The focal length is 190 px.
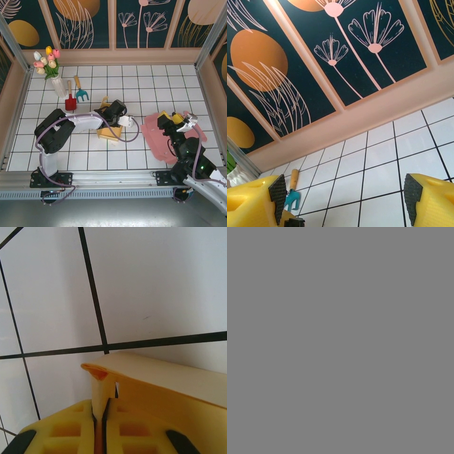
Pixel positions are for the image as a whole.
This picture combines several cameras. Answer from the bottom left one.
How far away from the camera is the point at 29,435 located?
58 mm

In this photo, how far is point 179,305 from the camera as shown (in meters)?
0.088

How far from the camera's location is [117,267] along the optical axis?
0.101m

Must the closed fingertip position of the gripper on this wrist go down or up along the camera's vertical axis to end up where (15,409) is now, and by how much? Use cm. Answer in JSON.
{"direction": "down", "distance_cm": 4.5}

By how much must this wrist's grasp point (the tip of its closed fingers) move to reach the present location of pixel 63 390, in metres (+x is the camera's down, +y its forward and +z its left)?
(0.005, 0.055, 0.034)

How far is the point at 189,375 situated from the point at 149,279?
48mm

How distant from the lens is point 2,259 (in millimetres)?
160

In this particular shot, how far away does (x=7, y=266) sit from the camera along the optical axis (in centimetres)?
15.8

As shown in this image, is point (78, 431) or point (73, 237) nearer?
point (78, 431)

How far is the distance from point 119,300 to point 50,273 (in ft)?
0.198

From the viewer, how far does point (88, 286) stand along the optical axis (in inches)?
4.47

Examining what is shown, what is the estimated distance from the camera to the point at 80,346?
0.128m

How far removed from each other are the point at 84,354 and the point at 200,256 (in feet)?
0.279

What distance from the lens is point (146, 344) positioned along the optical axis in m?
0.101

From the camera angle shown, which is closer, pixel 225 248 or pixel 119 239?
pixel 225 248

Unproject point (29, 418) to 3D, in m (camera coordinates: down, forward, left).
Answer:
(0.084, 0.193, 0.091)

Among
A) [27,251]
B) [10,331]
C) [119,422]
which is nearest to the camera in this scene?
[119,422]

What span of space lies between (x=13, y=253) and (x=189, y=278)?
5.58 inches

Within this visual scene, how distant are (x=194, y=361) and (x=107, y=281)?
2.42 inches

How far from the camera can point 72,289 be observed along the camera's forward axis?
0.121 meters

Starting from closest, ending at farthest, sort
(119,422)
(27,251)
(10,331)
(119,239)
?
(119,422), (119,239), (27,251), (10,331)

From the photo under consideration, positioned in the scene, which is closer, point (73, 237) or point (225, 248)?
point (225, 248)

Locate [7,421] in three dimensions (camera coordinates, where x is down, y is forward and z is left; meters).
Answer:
(0.105, 0.228, 0.137)

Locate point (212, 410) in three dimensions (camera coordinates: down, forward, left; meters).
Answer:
(0.031, 0.085, -0.043)

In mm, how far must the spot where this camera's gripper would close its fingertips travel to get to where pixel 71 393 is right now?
58

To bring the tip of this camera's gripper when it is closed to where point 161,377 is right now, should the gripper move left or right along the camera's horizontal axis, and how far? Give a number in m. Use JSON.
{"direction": "right", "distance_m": 0.027}

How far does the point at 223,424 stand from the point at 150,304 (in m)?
0.063
